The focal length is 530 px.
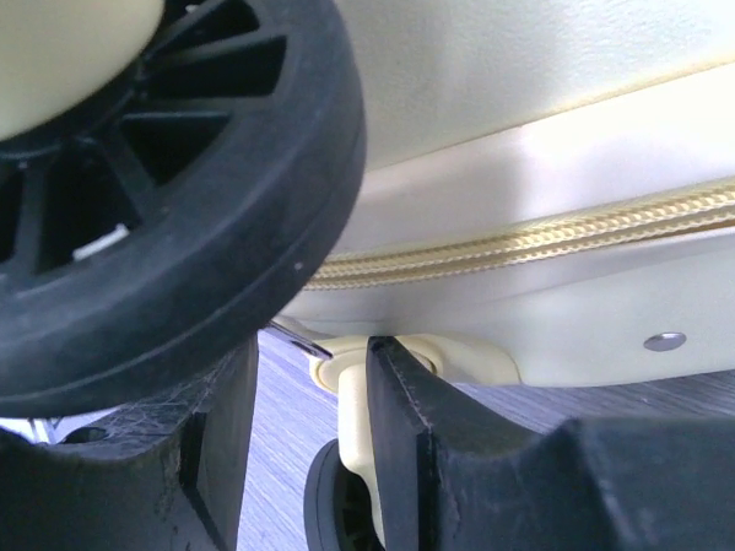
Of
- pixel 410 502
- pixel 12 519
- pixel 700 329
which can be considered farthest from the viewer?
pixel 700 329

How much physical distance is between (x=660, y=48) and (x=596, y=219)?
2.8cm

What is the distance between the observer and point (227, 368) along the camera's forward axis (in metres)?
0.106

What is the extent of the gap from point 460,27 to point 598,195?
3.7cm

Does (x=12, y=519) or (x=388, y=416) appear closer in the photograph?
(x=12, y=519)

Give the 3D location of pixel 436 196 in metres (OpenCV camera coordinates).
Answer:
(0.012, -0.014, 0.098)

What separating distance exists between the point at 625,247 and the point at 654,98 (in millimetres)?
30

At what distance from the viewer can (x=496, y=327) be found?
14.0cm

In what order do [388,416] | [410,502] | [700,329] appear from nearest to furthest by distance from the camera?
[410,502] < [388,416] < [700,329]

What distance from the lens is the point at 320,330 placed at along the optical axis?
0.133m

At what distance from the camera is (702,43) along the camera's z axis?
0.081 m

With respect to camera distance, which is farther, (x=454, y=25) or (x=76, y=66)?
(x=454, y=25)

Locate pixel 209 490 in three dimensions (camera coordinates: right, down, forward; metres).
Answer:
(-0.026, 0.035, 0.083)

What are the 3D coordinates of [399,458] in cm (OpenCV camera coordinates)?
(0.5, 3.1, 9.0)

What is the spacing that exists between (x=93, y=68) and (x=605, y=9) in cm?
7.0

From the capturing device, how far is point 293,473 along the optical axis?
360 millimetres

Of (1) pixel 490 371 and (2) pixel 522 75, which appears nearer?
(2) pixel 522 75

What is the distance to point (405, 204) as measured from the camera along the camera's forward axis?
0.327 ft

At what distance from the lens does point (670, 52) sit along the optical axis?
0.082 metres

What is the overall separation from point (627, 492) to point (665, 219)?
2.98 inches

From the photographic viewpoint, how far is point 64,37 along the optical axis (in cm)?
4.5

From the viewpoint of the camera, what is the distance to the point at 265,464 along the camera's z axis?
1.248 feet

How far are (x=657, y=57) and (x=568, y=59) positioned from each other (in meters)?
0.012
